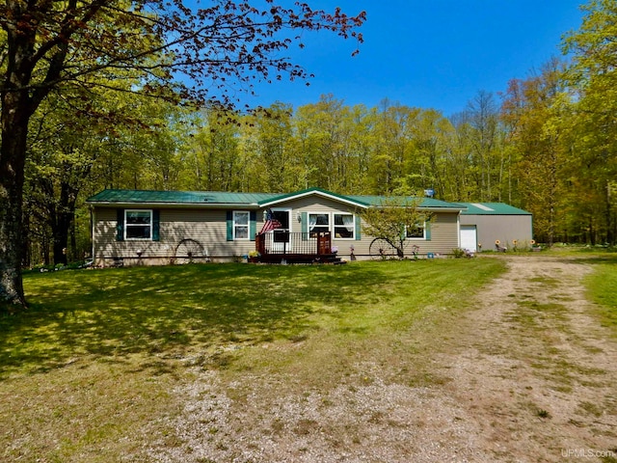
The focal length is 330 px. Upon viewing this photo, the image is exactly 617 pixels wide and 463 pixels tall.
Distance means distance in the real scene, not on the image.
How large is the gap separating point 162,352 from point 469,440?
138 inches

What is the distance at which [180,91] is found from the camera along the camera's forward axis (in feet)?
20.8

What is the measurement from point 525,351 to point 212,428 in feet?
12.3

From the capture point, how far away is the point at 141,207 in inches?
549

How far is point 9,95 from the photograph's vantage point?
19.5 feet

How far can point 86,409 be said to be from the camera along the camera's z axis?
2812 millimetres

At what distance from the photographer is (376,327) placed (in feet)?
17.1

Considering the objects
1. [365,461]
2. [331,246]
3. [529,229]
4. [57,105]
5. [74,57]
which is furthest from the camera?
[529,229]

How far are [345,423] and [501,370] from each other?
1995mm

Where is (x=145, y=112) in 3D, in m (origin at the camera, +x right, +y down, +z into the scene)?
(-8.43, -6.14, 16.92)

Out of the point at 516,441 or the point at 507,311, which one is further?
the point at 507,311

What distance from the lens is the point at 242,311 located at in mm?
6293

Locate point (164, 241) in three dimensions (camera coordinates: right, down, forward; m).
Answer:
(-6.24, 0.44, 14.21)

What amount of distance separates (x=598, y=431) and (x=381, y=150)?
98.1 feet

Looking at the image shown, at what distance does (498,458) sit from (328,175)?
28.6 m

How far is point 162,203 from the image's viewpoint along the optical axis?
45.5ft

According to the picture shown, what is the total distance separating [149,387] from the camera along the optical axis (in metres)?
3.22

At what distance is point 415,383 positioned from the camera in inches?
127

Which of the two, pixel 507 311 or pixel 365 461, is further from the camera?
pixel 507 311

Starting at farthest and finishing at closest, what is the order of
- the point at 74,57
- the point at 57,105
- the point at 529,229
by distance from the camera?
1. the point at 529,229
2. the point at 57,105
3. the point at 74,57

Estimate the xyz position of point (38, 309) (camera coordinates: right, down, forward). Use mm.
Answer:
(-4960, 1423, 6020)

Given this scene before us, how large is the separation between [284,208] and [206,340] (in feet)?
35.9

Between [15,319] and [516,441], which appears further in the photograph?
[15,319]
